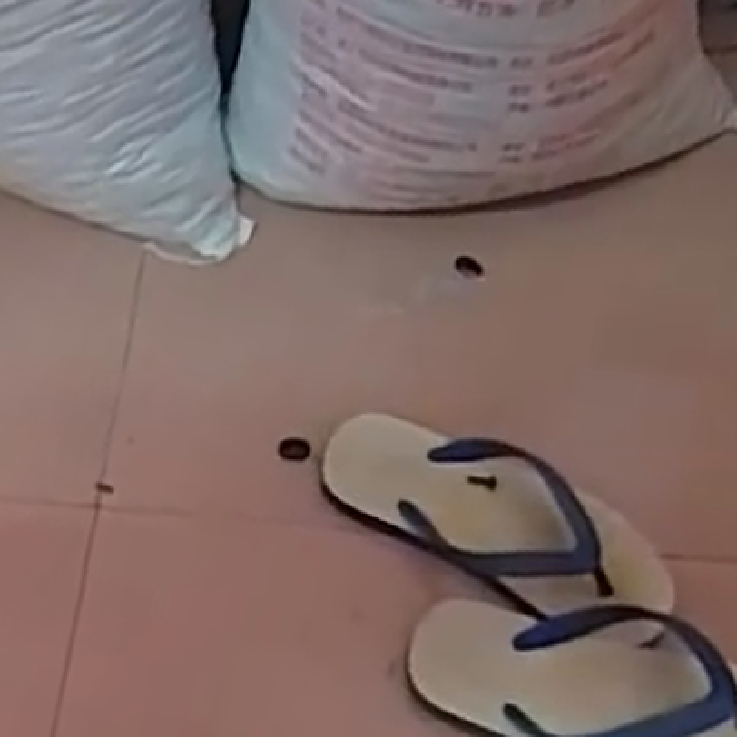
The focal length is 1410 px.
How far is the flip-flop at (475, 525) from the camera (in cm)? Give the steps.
Opposite edges: (337, 426), (671, 611)
True span ≈ 25.2 cm
Span in pixels = √((671 − 337)² + (611 − 426)²) = 382 px
Distance from the camera = focal length × true span ÷ span in pixels = 1410 × 25.2 ÷ 382 = 93.0 cm
